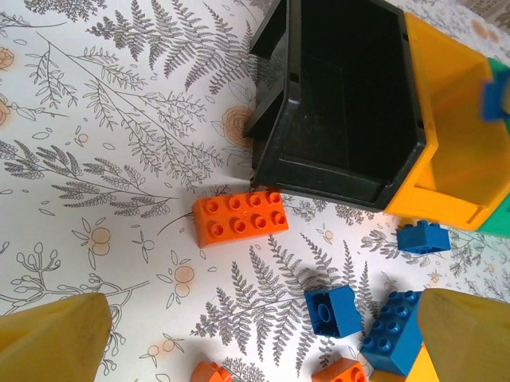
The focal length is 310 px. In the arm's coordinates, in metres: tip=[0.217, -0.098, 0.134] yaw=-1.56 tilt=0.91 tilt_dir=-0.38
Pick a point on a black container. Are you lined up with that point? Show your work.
Black container: at (319, 171)
Where the gripper would land if lowered straight down: (179, 308)
Error right in the image ≈ 0.084 m
Error up in the image ≈ 0.092 m
Image right, in the arm's axes = (cos(yaw), sin(yaw)) = (cos(-1.56), sin(-1.56)) = (0.011, -1.000)
Image up, in the arm's axes = (-sin(yaw), cos(yaw)) = (1.000, 0.011)
Move = error right · image right + error up · image up = 0.084 · (0.011, -1.000) + 0.092 · (1.000, 0.011) = (0.093, -0.083) m
Goal = tip + move = (0.217, -0.098) + (0.093, -0.083) = (0.310, -0.181) m
Length of the move = √(0.093² + (-0.083)²) = 0.125 m
Lined up (within 0.02 m)? 0.125 ≥ 0.02, so no
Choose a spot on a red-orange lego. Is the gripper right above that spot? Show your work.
Red-orange lego: at (241, 216)
Where the gripper would land if lowered straight down: (179, 308)
Error right in the image ≈ 0.034 m
Error up in the image ≈ 0.059 m
Image right, in the arm's axes = (cos(yaw), sin(yaw)) = (cos(-1.56), sin(-1.56)) = (0.011, -1.000)
Image up, in the arm's axes = (-sin(yaw), cos(yaw)) = (1.000, 0.011)
Move = error right · image right + error up · image up = 0.034 · (0.011, -1.000) + 0.059 · (1.000, 0.011) = (0.059, -0.033) m
Goal = tip + move = (0.217, -0.098) + (0.059, -0.033) = (0.276, -0.131) m
Length of the move = √(0.059² + (-0.033)²) = 0.068 m
Lined up (within 0.02 m)? 0.068 ≥ 0.02, so no
